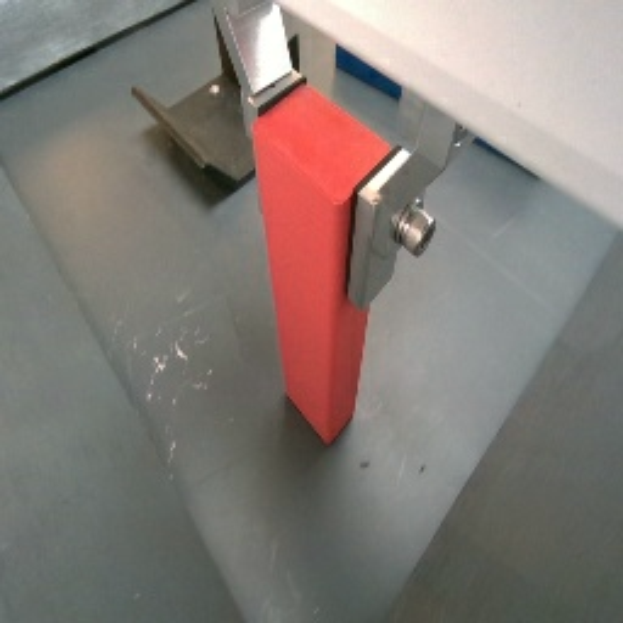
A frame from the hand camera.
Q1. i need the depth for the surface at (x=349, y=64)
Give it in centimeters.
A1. Estimated at 40.9 cm.

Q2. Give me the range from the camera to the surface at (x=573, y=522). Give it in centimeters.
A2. Roughly 16.0 cm from the viewpoint.

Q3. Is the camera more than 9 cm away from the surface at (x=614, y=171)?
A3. no

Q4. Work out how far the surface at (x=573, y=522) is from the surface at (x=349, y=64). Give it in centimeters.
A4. Looks like 37.2 cm.

